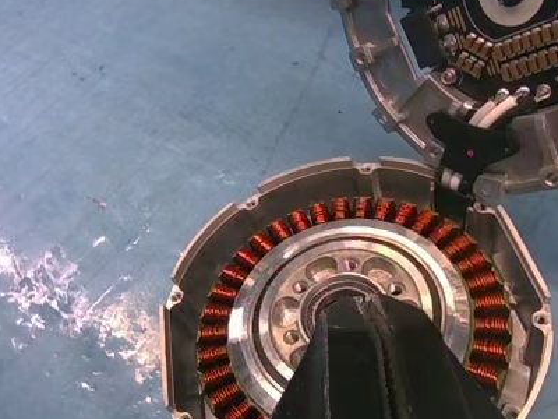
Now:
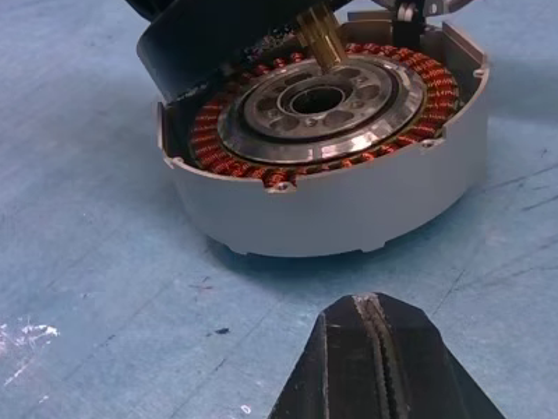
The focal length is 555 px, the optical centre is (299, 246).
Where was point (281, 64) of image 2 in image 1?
[299, 225]
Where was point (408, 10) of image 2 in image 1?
[454, 178]
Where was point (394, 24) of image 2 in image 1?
[436, 185]
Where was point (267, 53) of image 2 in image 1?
[282, 199]
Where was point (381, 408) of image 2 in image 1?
on the gripper
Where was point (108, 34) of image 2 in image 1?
[96, 61]
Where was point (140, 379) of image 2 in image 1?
out of view
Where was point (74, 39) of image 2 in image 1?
[58, 66]
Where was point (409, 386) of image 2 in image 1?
on the gripper
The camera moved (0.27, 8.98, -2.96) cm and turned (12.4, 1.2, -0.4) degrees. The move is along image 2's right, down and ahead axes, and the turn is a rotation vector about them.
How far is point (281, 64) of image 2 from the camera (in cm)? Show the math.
Same point in image 1: (299, 225)
Lens distortion: small
Without the rotation = (299, 225) rotated by (-12.4, -1.2, 0.4) degrees = (287, 346)
Shift in y = 346 - 64 = 282 px
Pixels from centre = 346 - 246 = 100 px
Depth = (focal length * move down - pixels from centre * move ahead) / shift = (555 * 8.98 - 100 * (-2.96)) / 282 = (4983.9 - (-296)) / 282 = 5279.9 / 282 = 18.7 cm
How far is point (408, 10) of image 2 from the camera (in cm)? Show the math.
Same point in image 1: (454, 178)
Lens distortion: small
Without the rotation = (454, 178) rotated by (-12.4, -1.2, 0.4) degrees = (441, 300)
Shift in y = 300 - 10 = 290 px
Pixels from centre = 300 - 246 = 54 px
Depth = (focal length * move down - pixels from centre * move ahead) / shift = (555 * 8.98 - 54 * (-2.96)) / 290 = (4983.9 - (-159.84)) / 290 = 5143.74 / 290 = 17.7 cm
